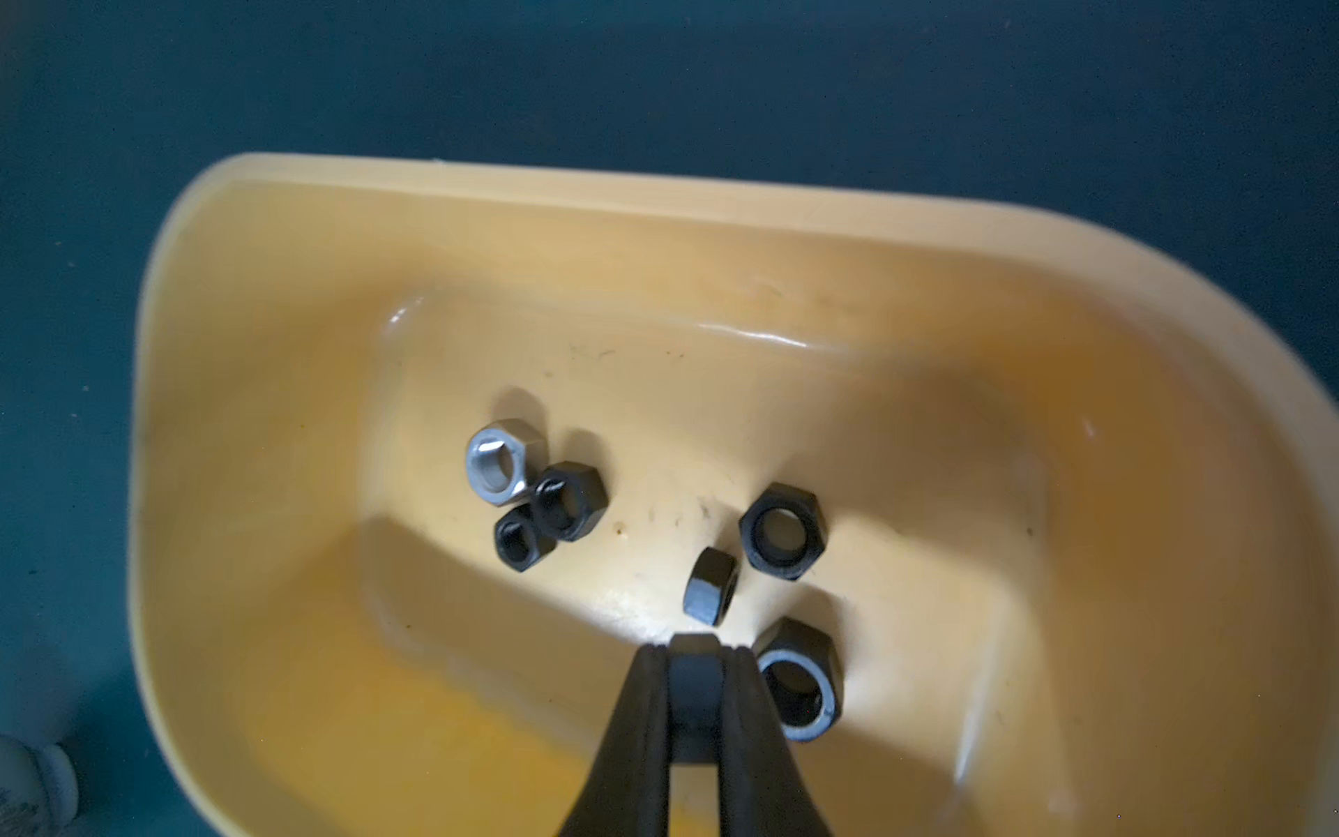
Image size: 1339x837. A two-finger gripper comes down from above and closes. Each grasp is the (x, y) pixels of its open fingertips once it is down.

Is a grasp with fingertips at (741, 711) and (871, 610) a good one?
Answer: Yes

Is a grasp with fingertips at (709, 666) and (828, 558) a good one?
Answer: No

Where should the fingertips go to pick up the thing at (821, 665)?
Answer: [[748, 702], [866, 621]]

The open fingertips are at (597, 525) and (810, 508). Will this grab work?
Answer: No

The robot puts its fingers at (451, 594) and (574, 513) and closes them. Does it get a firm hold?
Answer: No

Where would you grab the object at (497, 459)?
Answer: [[474, 538], [628, 445]]

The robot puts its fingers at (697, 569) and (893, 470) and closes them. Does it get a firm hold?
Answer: No

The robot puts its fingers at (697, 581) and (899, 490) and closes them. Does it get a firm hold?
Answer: No

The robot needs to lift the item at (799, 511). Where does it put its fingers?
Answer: [[720, 478], [859, 578]]

